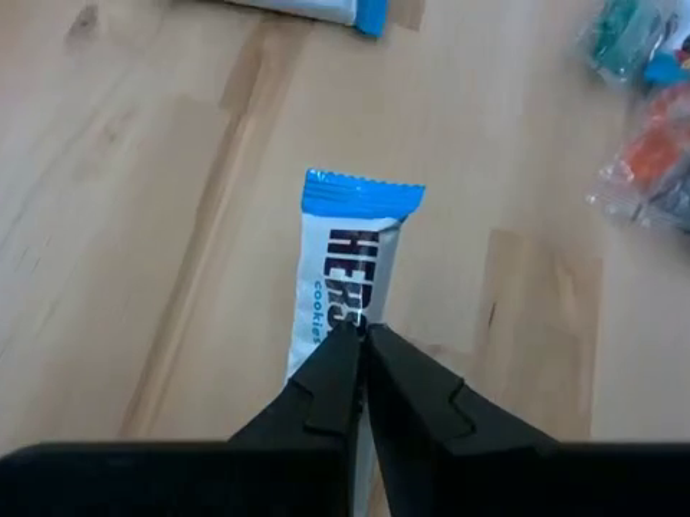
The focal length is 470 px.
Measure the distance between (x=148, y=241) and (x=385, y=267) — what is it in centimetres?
8.4

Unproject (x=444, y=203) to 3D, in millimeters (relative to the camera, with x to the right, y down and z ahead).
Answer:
(36, -20, 173)

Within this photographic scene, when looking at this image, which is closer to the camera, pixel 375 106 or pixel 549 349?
pixel 549 349

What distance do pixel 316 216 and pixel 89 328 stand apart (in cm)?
8.2

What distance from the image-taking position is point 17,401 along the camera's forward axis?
0.424ft

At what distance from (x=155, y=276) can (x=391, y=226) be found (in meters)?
0.082

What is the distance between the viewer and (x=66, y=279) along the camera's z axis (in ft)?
0.467

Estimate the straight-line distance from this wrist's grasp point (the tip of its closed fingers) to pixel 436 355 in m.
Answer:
0.052

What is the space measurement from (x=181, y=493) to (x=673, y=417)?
0.179 meters

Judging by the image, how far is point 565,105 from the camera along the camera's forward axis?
196mm

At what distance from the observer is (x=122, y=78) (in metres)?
0.168

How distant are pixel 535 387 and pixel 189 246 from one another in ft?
0.406

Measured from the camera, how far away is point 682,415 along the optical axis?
161mm

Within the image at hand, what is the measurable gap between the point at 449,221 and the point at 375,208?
0.217ft

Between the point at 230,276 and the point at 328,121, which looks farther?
the point at 328,121

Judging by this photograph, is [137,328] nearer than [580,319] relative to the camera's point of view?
Yes

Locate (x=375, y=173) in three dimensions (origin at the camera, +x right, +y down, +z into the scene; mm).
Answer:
(11, -31, 172)

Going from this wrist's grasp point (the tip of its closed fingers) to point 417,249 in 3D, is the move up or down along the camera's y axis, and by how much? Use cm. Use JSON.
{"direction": "up", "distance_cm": 2.3}

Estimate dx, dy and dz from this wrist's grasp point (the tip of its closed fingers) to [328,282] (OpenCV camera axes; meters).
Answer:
(-0.008, -0.014, 0.004)

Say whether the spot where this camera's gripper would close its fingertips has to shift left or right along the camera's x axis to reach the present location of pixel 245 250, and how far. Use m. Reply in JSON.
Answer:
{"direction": "left", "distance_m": 0.038}

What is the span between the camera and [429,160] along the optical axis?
0.177m

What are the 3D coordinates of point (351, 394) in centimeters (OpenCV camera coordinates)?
(0.1, 2.1, 7.1)

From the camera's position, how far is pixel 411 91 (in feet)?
0.611

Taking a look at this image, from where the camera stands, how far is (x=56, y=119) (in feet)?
0.521

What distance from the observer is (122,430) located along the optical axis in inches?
5.19
